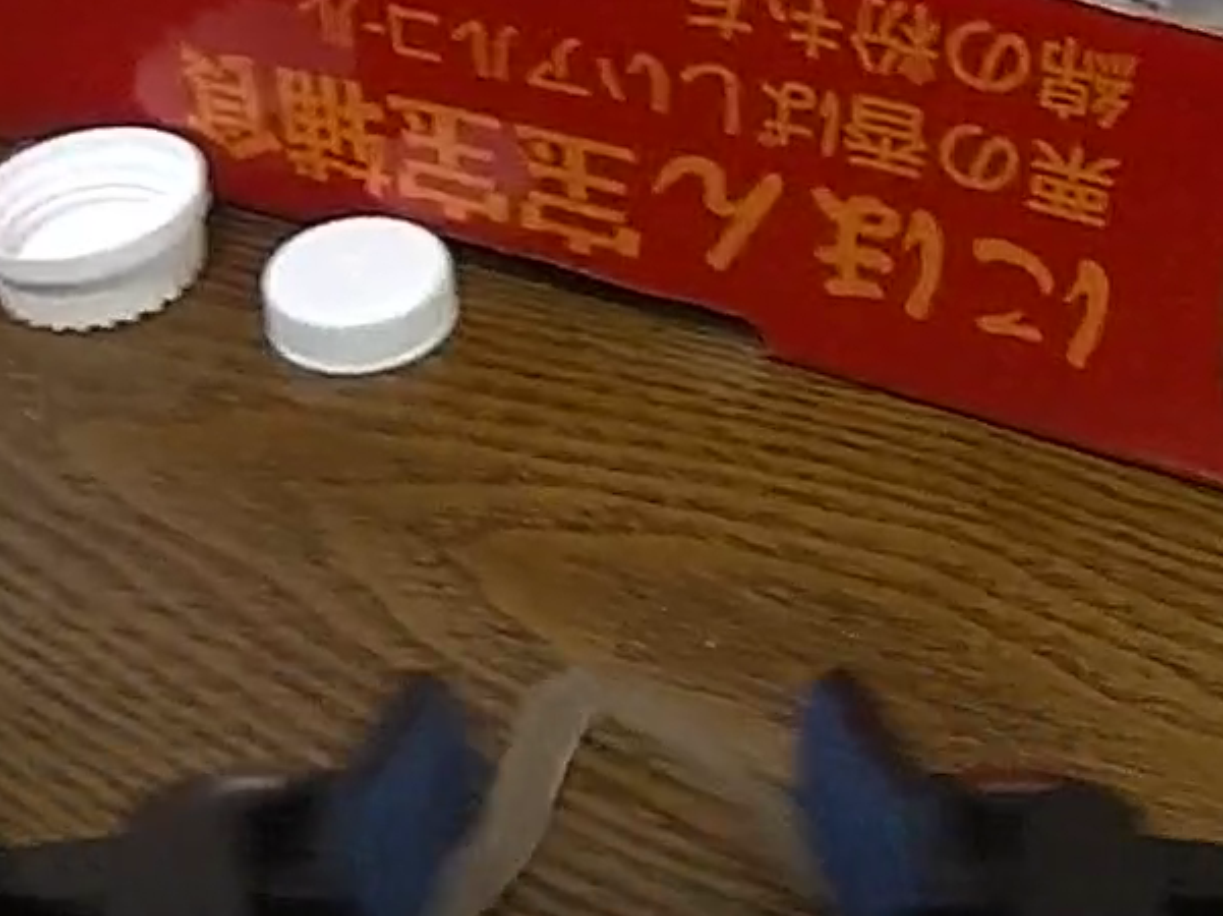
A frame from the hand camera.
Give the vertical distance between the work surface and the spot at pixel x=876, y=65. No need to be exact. 57 mm
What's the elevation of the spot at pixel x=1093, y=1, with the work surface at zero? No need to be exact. 72 mm
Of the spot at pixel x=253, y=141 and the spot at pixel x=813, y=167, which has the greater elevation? The spot at pixel x=813, y=167
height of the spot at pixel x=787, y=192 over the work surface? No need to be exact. 34 mm
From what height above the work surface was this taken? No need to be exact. 144 mm
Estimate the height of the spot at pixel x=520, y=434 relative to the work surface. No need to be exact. 0 mm
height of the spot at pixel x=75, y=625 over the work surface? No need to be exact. 0 mm
